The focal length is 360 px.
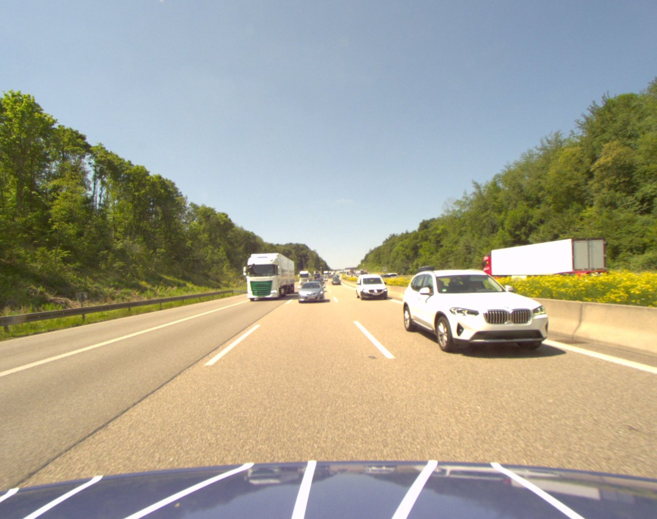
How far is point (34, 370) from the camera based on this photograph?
702 cm

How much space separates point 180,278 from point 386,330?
70.6 m

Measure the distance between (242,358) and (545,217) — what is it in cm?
6399

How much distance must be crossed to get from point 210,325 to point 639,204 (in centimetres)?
5664

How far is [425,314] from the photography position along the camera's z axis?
8331 mm

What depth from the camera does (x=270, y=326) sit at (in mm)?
12740

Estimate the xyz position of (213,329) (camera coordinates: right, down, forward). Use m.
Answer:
(-4.22, 2.56, 12.60)

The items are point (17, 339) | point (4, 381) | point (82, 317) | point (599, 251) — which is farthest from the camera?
point (599, 251)

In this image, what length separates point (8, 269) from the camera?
3395 cm

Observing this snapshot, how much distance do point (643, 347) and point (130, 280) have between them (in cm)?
5933

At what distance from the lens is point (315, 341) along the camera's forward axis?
373 inches

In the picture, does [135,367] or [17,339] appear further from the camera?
[17,339]

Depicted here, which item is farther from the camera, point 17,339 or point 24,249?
point 24,249

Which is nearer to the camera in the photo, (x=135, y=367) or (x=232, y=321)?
(x=135, y=367)

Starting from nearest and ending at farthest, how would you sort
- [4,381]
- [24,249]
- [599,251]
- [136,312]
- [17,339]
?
[4,381] < [17,339] < [136,312] < [599,251] < [24,249]

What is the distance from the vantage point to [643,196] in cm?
4778

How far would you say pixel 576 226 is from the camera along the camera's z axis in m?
52.3

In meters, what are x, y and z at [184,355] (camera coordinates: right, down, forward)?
(-3.44, 2.28, 8.13)

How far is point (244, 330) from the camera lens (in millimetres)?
12040

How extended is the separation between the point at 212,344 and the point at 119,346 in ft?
8.97

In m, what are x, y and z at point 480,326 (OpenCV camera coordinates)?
(3.31, 1.50, 7.98)

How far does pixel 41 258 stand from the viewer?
129ft

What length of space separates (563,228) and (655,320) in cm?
5454
